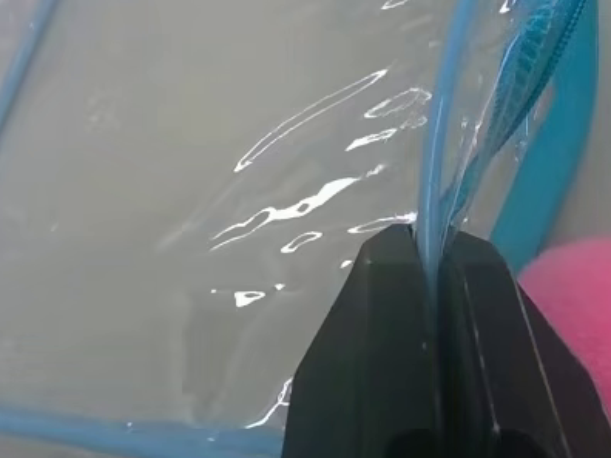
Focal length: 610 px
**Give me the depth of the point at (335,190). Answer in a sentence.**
That's 0.139 m.

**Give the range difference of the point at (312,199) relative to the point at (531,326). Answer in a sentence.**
Depth difference is 0.073 m.

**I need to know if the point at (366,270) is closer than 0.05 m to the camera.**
No.

